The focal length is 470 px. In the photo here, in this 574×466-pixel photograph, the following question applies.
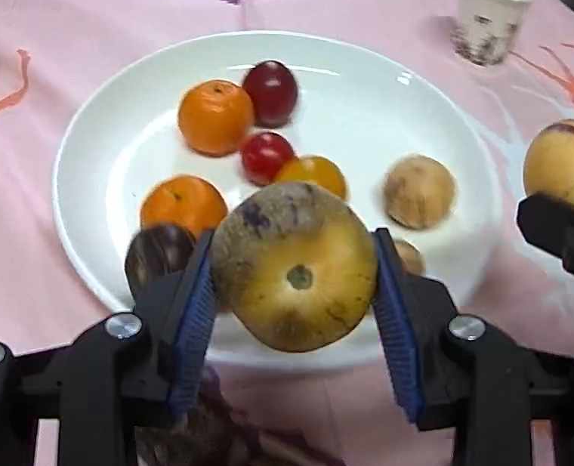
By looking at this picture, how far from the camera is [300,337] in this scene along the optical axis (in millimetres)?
105

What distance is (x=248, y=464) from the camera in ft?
0.57

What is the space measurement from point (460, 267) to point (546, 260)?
0.08m

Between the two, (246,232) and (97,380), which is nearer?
(97,380)

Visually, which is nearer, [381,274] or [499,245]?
[381,274]

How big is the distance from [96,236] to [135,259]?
0.05 metres

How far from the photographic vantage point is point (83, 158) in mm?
249

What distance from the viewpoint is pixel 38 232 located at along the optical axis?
0.24 meters

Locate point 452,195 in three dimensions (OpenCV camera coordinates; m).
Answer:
(0.091, -0.018, 0.247)

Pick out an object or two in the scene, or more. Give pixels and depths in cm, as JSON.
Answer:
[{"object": "small red tomato", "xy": [265, 157], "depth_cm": 25.6}, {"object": "paper cup", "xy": [492, 21], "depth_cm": 32.3}, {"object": "dark red plum", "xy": [269, 93], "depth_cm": 28.2}, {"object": "tan striped fruit", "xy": [420, 191], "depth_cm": 24.1}, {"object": "big white oval plate", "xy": [452, 125], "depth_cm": 28.8}]

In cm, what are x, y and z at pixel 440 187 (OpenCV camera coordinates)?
(8.3, -2.2, 24.3)

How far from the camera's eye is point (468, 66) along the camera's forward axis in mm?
369

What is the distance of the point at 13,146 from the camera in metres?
0.27

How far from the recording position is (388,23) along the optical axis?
39.6cm

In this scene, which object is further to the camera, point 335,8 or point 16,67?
point 335,8

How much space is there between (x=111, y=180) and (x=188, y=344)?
20.0 cm

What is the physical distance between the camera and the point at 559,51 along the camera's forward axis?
1.293ft

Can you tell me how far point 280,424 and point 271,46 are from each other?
0.26m
